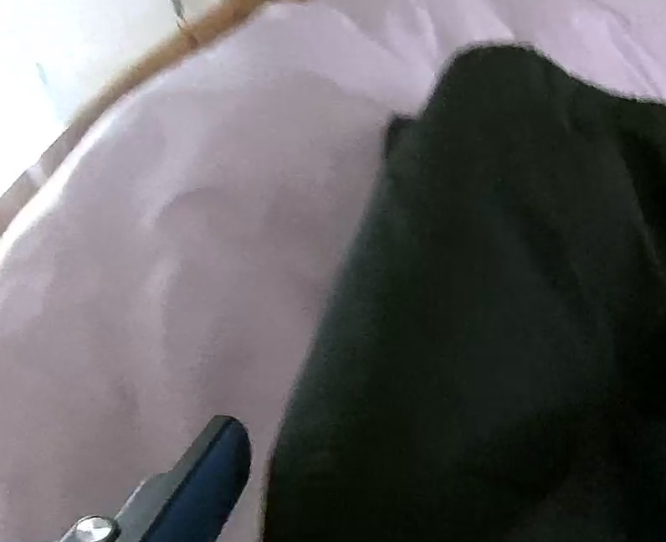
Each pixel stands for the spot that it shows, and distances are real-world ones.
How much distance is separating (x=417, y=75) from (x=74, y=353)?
0.282 metres

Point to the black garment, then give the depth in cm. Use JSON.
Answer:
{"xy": [658, 313], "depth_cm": 12.0}

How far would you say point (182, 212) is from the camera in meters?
0.235

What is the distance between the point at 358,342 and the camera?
119mm

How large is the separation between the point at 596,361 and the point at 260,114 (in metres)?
0.224

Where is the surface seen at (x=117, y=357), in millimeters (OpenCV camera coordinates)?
(-87, 33, 190)

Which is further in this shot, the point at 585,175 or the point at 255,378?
the point at 255,378

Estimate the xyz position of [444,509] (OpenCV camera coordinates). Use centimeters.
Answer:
(2.1, 4.9, 9.5)

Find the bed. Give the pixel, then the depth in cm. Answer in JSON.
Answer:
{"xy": [131, 280], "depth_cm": 21.3}

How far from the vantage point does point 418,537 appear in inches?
3.61

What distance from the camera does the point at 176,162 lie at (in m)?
0.260

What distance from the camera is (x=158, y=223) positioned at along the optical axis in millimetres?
233

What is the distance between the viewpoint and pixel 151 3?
2.507ft

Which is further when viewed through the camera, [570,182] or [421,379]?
[570,182]

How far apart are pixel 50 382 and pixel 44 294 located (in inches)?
1.86

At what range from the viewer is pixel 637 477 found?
9.9cm

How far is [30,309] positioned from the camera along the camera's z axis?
20.6 cm

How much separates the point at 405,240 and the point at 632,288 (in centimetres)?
6.5

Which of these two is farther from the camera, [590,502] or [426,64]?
[426,64]
